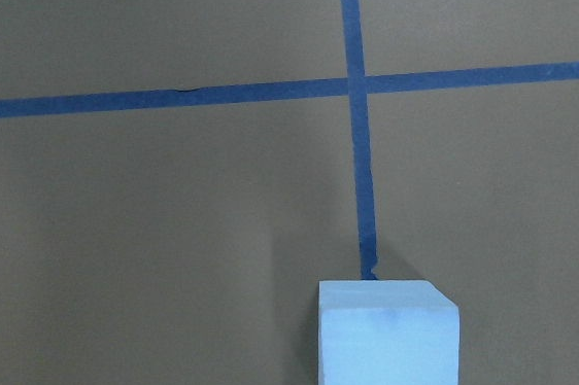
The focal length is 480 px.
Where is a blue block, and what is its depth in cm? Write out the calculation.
Location: (388, 333)
Endpoints: (319, 347), (457, 347)
Size in the image = 457 - 319 = 138 px
Actual size ≈ 5.7 cm
Depth = focal length * actual size / size in the image = 480 * 5.7 / 138 = 19.8 cm
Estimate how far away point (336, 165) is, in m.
0.262
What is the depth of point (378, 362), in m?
0.196
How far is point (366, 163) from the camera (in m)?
0.262
